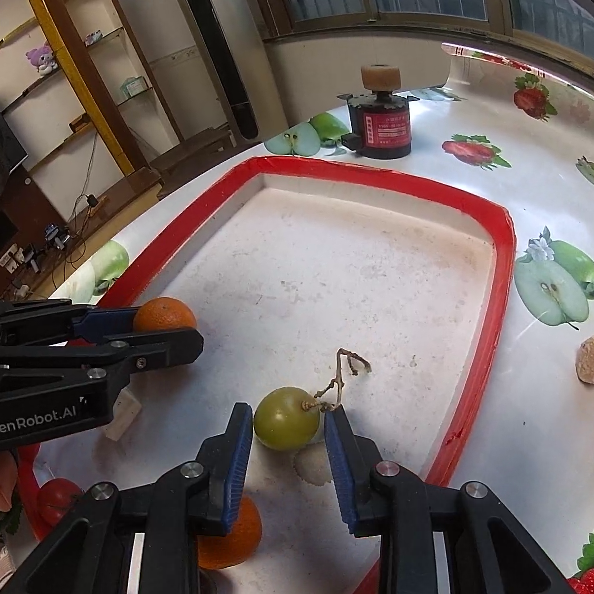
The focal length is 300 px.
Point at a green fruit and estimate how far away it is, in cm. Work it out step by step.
Position in the image: (283, 425)
Endpoints: (286, 387), (286, 450)
Size in pixels = 450 − 387 = 63 px
Actual size ≈ 2.5 cm
Distance from the camera = focal length × actual size ÷ size in pixels = 300 × 2.5 ÷ 63 = 11.9 cm
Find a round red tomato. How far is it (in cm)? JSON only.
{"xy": [56, 496], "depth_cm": 11.1}
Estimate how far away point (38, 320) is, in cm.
12.2
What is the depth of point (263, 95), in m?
1.404
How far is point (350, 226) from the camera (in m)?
0.191
